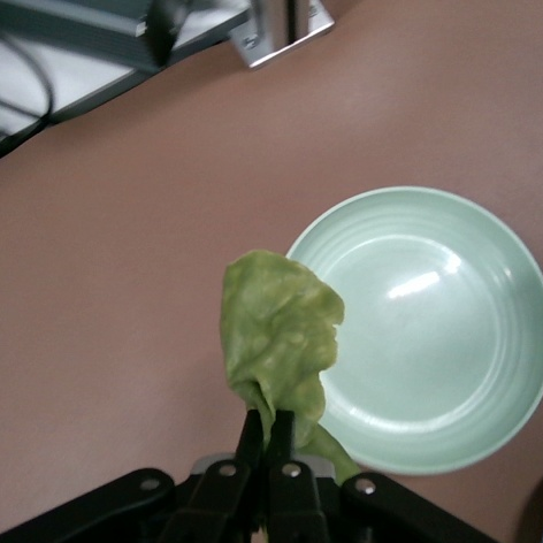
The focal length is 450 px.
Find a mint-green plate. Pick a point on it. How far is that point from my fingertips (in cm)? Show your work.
Where the fingertips would meet: at (270, 449), depth ≈ 16.4 cm
Mint-green plate: at (438, 374), depth ≈ 32.0 cm
Forward = object depth − fingertip depth = 32.0 − 16.4 = 15.6 cm
Right of the fingertips ≈ 11.2 cm
Down from the fingertips ≈ 0.5 cm
Total distance = √(forward² + right² + down²) = √(15.6² + 11.2² + 0.5²) = 19.2 cm
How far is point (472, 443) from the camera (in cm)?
30.0
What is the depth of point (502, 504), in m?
0.307
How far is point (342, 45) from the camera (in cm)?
37.9
